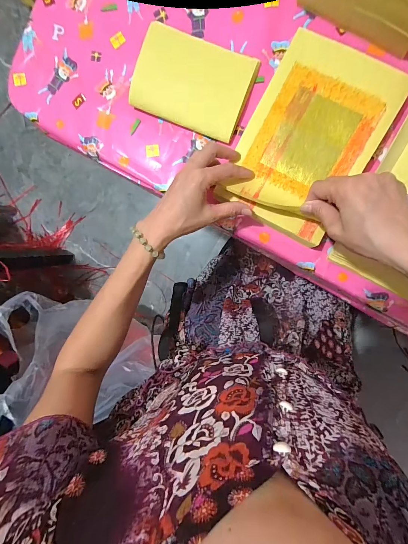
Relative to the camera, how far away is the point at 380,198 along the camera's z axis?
25.1cm

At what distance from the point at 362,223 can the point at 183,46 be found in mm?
347

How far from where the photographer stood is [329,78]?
0.342m

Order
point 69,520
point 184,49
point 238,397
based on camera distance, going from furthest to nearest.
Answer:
1. point 184,49
2. point 238,397
3. point 69,520

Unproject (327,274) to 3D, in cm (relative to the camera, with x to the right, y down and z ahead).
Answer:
(18.3, 0.3, 39.0)

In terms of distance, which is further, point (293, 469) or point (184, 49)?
point (184, 49)

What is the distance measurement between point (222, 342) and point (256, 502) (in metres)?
0.266

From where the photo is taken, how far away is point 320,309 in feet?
1.802

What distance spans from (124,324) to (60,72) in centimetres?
40.6

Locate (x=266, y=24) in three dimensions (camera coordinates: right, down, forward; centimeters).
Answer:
(8.9, -35.1, 37.3)

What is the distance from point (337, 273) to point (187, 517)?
0.344 metres

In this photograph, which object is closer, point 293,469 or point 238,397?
point 293,469

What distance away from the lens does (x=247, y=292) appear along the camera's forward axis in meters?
0.557

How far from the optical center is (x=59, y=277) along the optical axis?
4.273 ft

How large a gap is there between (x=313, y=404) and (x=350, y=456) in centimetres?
5.7

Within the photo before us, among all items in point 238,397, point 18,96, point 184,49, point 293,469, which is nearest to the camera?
point 293,469

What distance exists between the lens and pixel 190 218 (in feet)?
1.072

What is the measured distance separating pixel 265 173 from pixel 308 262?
14.3cm

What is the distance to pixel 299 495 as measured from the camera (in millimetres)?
168

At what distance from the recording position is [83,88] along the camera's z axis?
412 millimetres

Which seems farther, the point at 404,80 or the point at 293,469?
the point at 404,80

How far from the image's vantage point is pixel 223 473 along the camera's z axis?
17.6 centimetres

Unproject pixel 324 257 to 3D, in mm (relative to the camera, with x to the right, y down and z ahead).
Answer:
(179, -21, 390)
